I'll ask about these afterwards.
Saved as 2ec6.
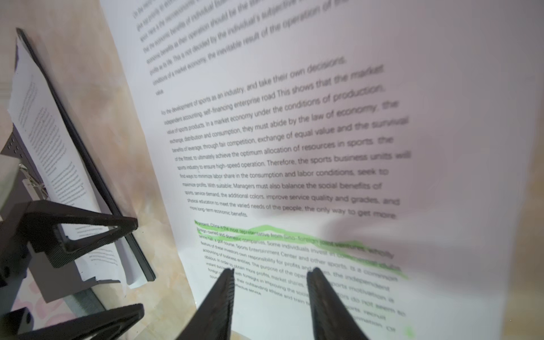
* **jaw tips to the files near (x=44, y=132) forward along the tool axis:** 208 mm
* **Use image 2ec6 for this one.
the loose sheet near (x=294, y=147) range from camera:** 99 mm
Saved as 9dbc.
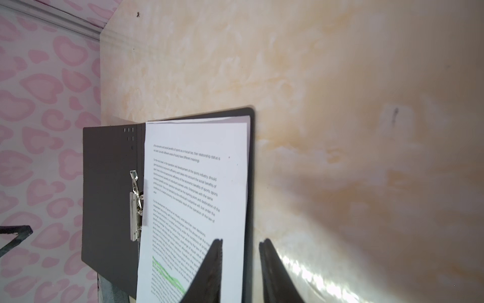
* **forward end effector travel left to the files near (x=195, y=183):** 87 mm
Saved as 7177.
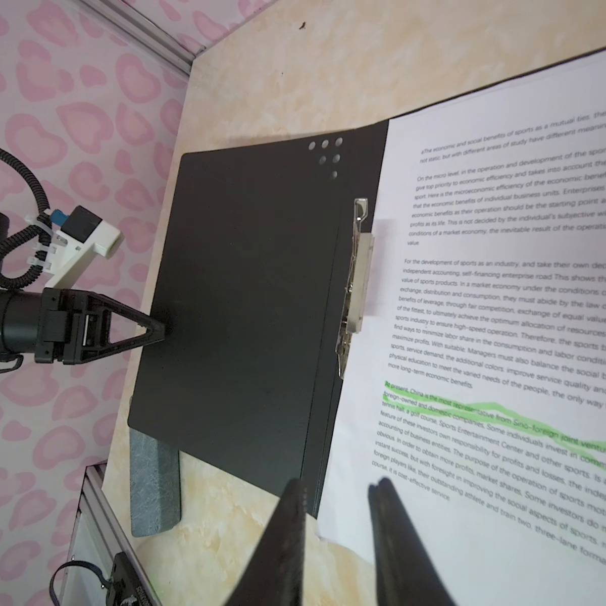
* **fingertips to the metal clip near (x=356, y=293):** 185 mm
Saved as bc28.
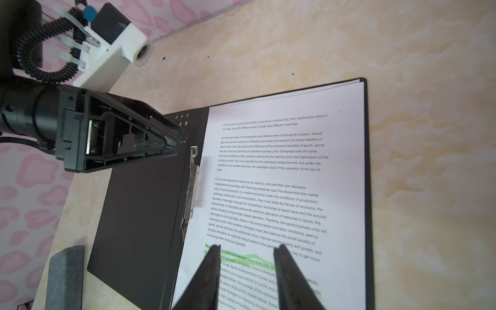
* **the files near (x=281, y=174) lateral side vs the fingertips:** Right
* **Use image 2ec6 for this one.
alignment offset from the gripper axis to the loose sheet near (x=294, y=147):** Right 14 mm; up 53 mm
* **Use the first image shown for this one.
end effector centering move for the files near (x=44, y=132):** Left 321 mm; up 10 mm
